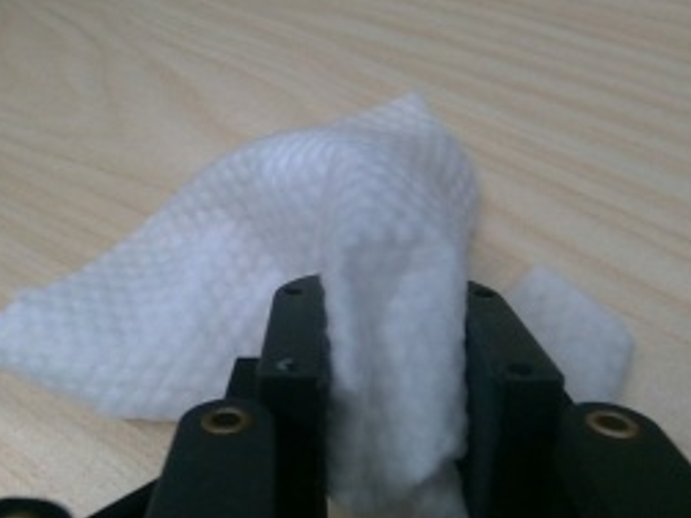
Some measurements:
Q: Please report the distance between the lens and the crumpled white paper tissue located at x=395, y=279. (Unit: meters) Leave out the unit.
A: 0.09
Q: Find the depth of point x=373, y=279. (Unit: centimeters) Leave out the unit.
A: 8
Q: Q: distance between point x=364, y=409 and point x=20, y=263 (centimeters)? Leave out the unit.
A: 9
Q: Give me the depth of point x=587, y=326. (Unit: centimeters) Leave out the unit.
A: 10
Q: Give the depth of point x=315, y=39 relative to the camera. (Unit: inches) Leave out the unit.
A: 6
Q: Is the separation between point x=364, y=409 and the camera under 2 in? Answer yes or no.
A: No.
